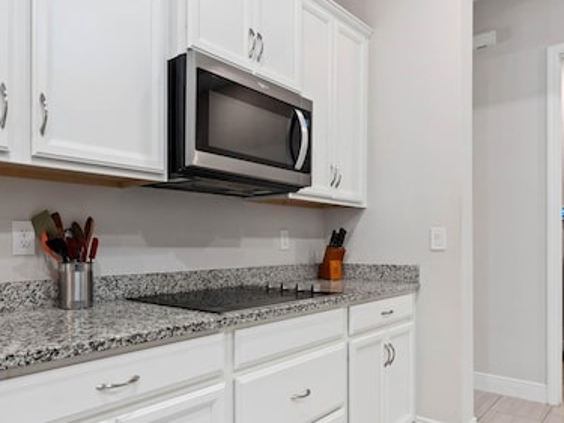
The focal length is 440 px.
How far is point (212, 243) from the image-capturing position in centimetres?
215

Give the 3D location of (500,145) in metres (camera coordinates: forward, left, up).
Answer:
(3.42, -1.54, 0.46)

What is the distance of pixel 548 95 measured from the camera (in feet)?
10.6

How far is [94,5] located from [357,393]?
1804 millimetres

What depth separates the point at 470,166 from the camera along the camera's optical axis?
2.57 m

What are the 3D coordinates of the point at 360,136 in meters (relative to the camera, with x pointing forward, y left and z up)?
(2.71, -0.44, 0.43)

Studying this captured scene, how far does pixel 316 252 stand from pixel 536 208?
156cm

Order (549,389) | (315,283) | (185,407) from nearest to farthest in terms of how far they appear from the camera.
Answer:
(185,407) → (315,283) → (549,389)

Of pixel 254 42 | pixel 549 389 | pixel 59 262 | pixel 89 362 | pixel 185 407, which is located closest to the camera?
pixel 89 362

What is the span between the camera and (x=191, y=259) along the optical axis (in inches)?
79.6

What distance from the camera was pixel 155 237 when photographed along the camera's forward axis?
6.13 feet

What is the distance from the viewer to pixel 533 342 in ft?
10.4

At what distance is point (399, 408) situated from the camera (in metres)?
2.28

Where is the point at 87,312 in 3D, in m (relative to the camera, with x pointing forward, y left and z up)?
(1.36, 0.63, -0.33)

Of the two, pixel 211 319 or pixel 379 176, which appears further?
pixel 379 176

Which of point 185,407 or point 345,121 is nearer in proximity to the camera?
point 185,407

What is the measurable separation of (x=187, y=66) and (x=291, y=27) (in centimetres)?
72

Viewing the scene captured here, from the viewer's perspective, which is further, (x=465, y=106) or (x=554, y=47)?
(x=554, y=47)

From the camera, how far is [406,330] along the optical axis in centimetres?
239

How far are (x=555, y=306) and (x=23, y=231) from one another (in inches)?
127

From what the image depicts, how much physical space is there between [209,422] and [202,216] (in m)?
1.05

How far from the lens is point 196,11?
5.31ft

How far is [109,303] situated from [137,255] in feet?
0.90
